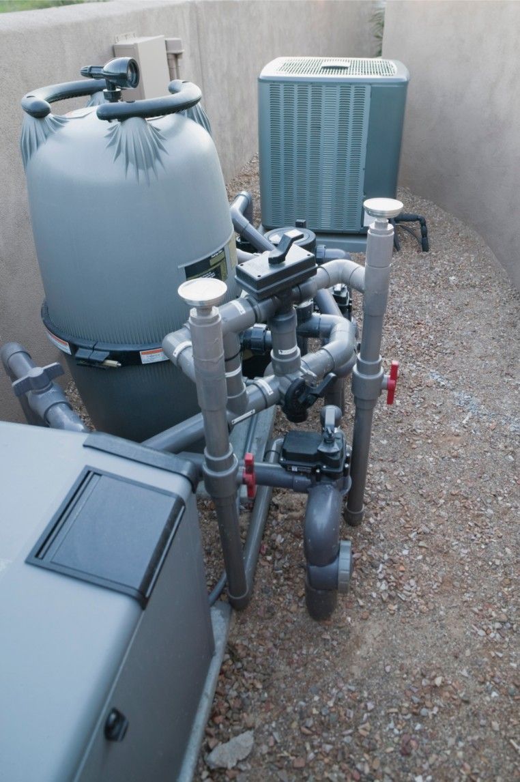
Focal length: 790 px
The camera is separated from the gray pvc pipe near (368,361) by 232.9 cm.
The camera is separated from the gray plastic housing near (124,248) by 217.4 cm.
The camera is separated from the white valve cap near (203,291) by 180.6 cm.
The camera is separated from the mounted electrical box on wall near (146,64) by 342.5 cm.
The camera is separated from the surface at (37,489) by 170.9 cm.
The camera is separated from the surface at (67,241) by 220.1 cm.
